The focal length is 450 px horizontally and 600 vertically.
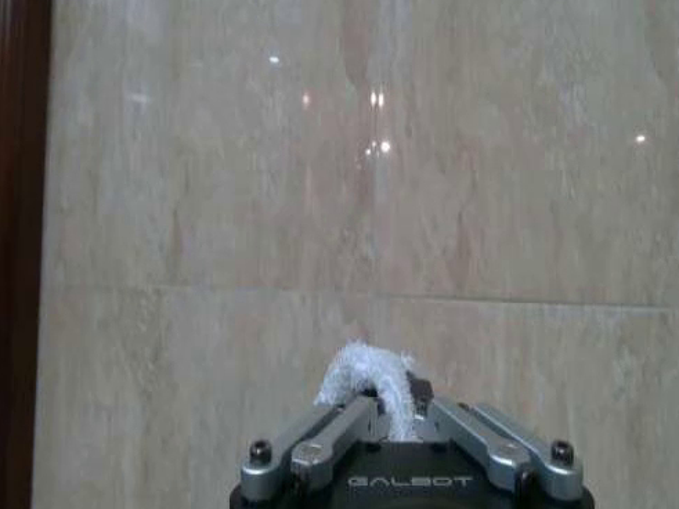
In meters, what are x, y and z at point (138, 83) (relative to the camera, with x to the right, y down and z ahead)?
(-0.150, -0.096, 0.348)

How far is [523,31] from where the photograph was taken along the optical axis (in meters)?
0.29

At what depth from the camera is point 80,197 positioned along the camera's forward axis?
0.35 m

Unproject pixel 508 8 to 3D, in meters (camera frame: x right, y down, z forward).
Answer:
(0.114, -0.125, 0.295)

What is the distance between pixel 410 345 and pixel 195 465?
0.16m

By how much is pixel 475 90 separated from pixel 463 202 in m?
0.06

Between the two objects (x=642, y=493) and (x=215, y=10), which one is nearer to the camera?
(x=642, y=493)

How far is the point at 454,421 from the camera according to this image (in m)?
0.16

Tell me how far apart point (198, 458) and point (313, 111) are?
0.20 metres

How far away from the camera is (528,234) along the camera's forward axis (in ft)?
0.94

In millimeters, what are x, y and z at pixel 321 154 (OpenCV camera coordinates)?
(-12, -52, 316)

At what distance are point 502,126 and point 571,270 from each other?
83 mm

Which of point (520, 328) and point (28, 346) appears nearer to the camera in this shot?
point (520, 328)

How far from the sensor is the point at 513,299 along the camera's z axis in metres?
0.29

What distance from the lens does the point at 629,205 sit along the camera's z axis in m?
0.27

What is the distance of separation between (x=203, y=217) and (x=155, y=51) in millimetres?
104

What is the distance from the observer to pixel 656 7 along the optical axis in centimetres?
27.5

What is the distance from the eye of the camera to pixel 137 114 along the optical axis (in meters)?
0.35

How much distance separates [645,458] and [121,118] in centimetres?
40.1

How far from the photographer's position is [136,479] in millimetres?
332
